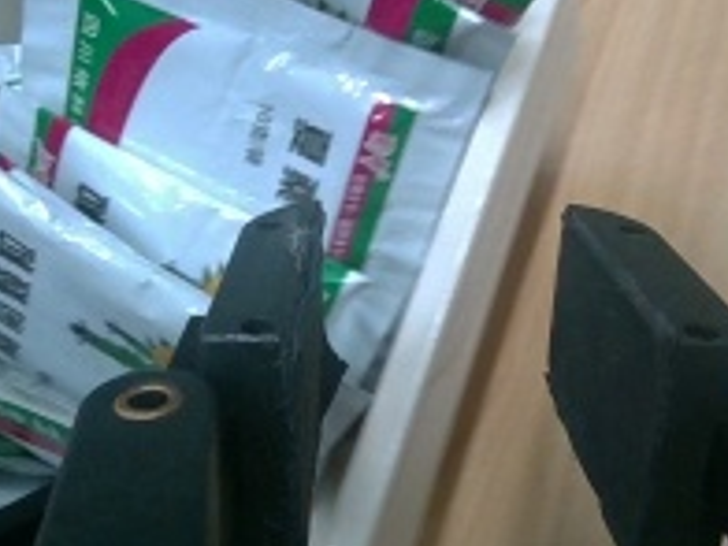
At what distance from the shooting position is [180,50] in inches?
5.38

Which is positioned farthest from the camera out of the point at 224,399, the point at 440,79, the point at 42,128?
the point at 42,128

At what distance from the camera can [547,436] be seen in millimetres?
160

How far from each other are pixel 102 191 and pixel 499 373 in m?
0.09

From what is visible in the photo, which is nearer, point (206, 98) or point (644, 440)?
point (644, 440)

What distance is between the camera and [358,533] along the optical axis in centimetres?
9.8

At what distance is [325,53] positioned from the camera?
0.430ft

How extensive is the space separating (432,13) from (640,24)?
9.4 centimetres

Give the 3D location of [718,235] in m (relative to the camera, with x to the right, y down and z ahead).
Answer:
(0.072, -0.008, 0.163)

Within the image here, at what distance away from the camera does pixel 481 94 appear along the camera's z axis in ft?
0.42

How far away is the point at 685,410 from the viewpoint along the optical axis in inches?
2.95

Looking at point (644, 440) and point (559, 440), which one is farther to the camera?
point (559, 440)

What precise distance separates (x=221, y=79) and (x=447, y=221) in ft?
0.15

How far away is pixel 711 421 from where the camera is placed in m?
0.07

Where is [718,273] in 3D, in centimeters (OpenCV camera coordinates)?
(7.0, 0.0, 15.9)

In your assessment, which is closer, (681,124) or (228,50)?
(228,50)

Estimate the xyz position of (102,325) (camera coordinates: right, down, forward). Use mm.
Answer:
(-44, 9, 137)

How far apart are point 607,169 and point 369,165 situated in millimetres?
73

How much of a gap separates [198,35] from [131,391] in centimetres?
8.0

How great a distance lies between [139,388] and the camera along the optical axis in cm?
7.5

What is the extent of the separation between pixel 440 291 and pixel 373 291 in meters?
0.01

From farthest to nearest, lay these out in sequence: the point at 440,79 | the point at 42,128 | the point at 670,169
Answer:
the point at 670,169 > the point at 42,128 > the point at 440,79

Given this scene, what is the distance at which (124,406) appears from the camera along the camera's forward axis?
7.3cm
